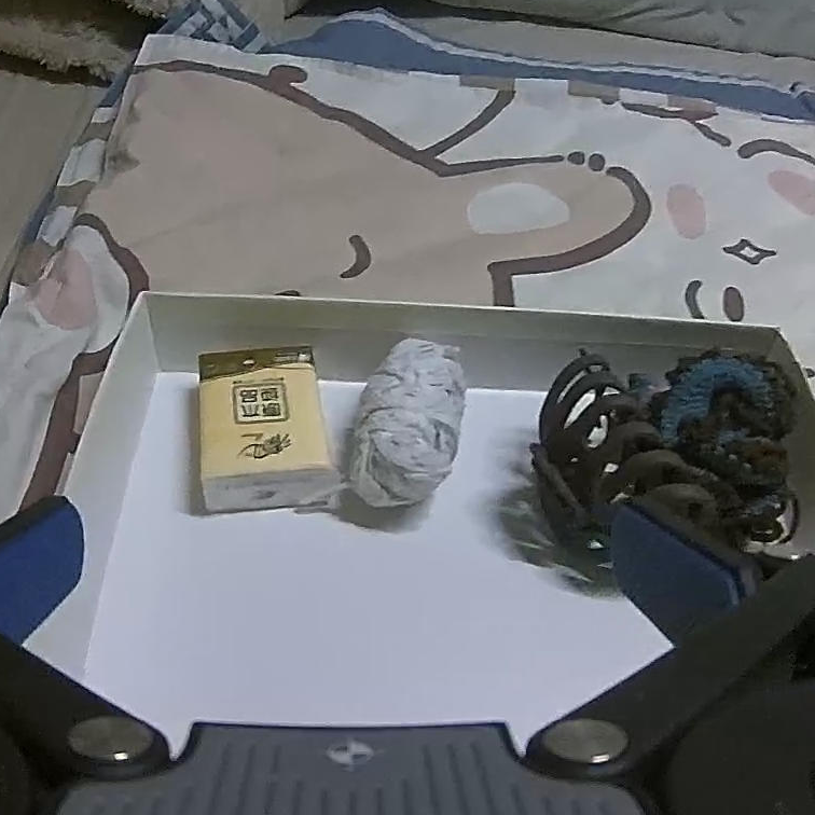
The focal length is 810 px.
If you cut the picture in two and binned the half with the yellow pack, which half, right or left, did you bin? left
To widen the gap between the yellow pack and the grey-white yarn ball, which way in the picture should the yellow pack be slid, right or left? left
